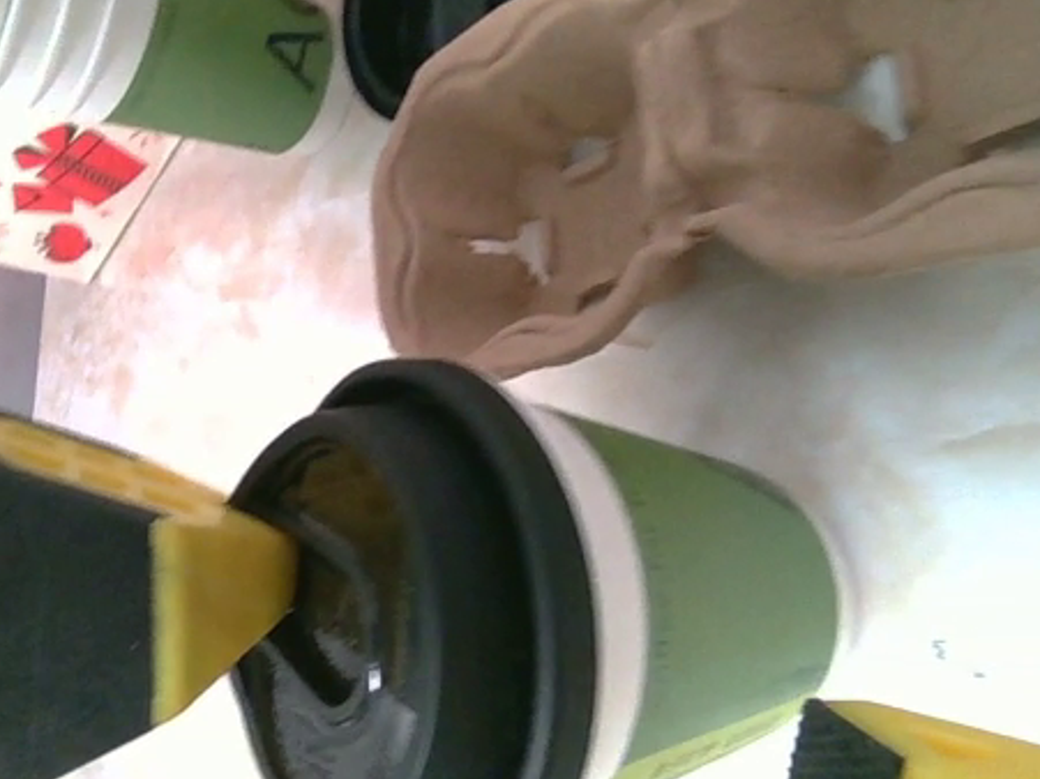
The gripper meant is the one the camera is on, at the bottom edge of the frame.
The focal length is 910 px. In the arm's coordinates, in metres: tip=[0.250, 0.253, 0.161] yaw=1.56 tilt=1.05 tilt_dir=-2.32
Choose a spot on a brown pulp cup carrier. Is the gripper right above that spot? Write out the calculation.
Brown pulp cup carrier: at (734, 97)
Where the gripper would land: (973, 650)
Gap right in the picture: about -0.024 m
Gap up in the picture: about 0.122 m
Picture right, in the arm's axes = (cos(yaw), sin(yaw)) = (cos(1.56), sin(1.56)) = (0.011, 1.000)
Picture up, in the arm's axes = (-sin(yaw), cos(yaw)) = (-1.000, 0.011)
Move = gap right * picture right + gap up * picture up = -0.024 * (0.011, 1.000) + 0.122 * (-1.000, 0.011) = (-0.122, -0.023) m
New position = tip + move = (0.250, 0.253) + (-0.122, -0.023) = (0.128, 0.230) m
Length of the move = sqrt((-0.122)^2 + (-0.023)^2) = 0.124 m
Lined up (within 0.02 m)? 0.124 >= 0.02, so no
